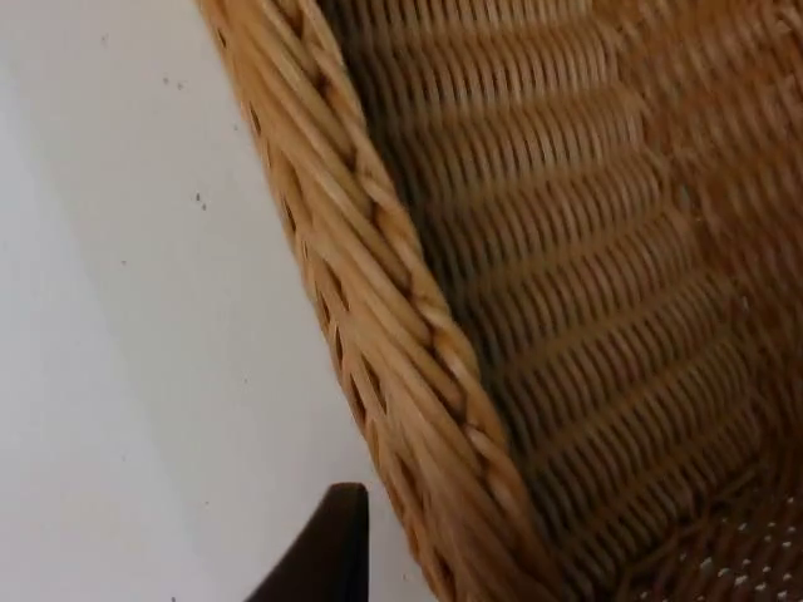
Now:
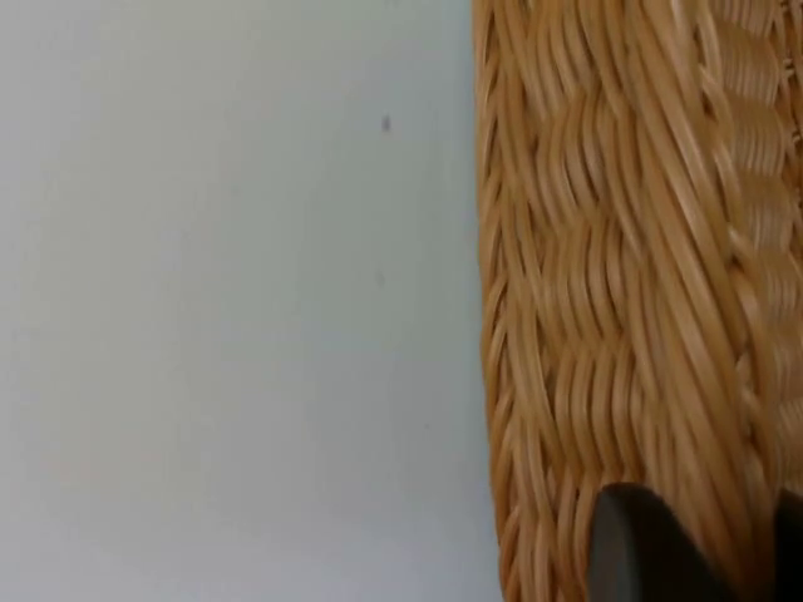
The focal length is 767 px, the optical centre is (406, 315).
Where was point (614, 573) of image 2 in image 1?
on the gripper
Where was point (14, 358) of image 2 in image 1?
out of view
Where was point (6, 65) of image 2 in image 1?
out of view
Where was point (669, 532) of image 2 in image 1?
on the gripper
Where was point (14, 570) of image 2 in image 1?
out of view
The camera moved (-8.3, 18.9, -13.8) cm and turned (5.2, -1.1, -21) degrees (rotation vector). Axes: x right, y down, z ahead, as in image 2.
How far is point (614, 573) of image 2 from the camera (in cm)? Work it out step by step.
In image 1: it moves with the camera, so can't triangulate
Depth by eye: about 10.3 cm
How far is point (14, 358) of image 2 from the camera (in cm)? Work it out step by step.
In image 1: out of view, so can't triangulate
Depth by eye: about 19.5 cm
